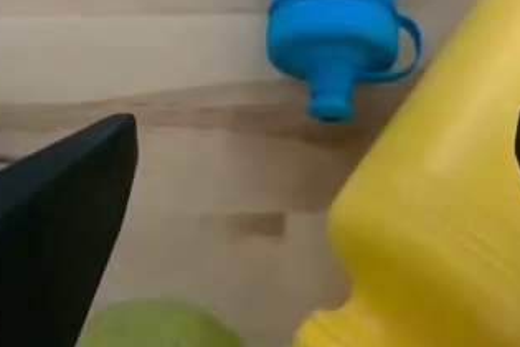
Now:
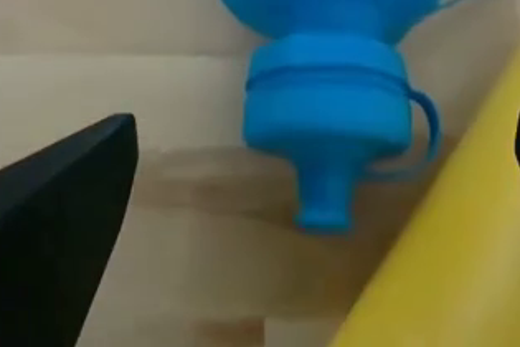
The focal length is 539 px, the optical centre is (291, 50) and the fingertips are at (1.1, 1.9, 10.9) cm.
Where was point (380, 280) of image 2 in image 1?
[373, 149]
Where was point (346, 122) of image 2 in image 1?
[345, 27]
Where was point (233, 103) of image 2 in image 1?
[259, 47]
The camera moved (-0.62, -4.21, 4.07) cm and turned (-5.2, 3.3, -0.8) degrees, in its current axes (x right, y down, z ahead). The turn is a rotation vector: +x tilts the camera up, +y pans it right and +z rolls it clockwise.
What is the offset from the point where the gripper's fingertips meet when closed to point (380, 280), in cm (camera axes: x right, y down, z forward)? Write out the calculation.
Same point in image 1: (373, 149)
Lens distortion: small
With the camera's turn undone = (373, 149) rotated by (5.2, -3.3, 0.8) degrees = (340, 100)
Shift in y = 100 - 280 = -180 px
Pixels from centre = 100 - 50 = 50 px
Depth = (focal length × move down - pixels from centre × move ahead) / shift = (539 × (-4.21) - 50 × 4.07) / (-180) = (-2269.19 - 203.5) / (-180) = -2472.69 / (-180) = 13.7 cm
Right of the camera = (x - centre x) × depth / focal length = (380 - 291) × 13.7 / 539 = 2.3 cm
Down from the camera = (y - centre y) × depth / focal length = (280 - 50) × 13.7 / 539 = 5.8 cm
Offset = (right, down, depth) - fingertips = (2.3, 5.8, 13.7) - (1.1, 1.9, 10.9) = (1.2, 3.9, 2.8) cm
Would the fingertips close on that exact spot? no
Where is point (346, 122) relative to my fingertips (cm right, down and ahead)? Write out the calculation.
Same point in image 1: (345, 27)
Lens distortion: small
With the camera's turn undone = (345, 27) rotated by (5.2, -3.3, 0.8) degrees = (315, -22)
Shift in y = -22 - 122 = -144 px
Pixels from centre = -22 - 50 = -72 px
Depth = (focal length × move down - pixels from centre × move ahead) / shift = (539 × (-4.21) - (-72) × 4.07) / (-144) = (-2269.19 - (-293.04)) / (-144) = -1976.15 / (-144) = 13.7 cm
Right of the camera = (x - centre x) × depth / focal length = (346 - 291) × 13.7 / 539 = 1.4 cm
Down from the camera = (y - centre y) × depth / focal length = (122 - 50) × 13.7 / 539 = 1.8 cm
Offset = (right, down, depth) - fingertips = (1.4, 1.8, 13.7) - (1.1, 1.9, 10.9) = (0.3, -0.1, 2.8) cm
Would the fingertips close on that exact spot? no
